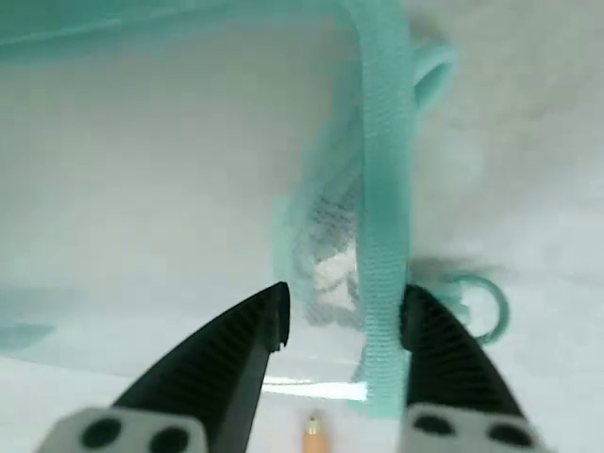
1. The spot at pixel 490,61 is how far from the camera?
0.123 m
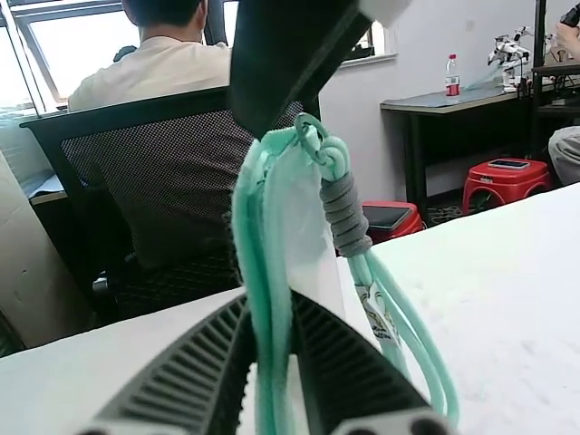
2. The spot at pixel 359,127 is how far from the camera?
2.426 m
